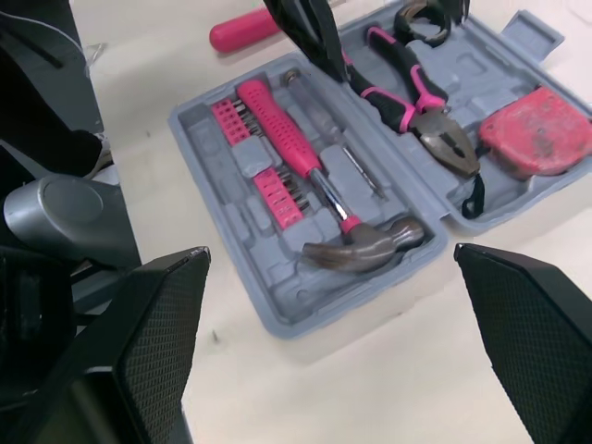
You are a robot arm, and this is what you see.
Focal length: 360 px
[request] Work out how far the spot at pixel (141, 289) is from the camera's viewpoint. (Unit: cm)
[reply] 6.9
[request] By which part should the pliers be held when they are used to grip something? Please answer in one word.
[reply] Handles
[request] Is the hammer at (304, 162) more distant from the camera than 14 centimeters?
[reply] Yes.
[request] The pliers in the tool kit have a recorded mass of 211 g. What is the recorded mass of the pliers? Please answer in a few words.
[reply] 211 g
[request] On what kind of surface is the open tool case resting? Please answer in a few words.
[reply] A white tabletop
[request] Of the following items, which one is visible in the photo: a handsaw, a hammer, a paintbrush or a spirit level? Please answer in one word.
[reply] Hammer
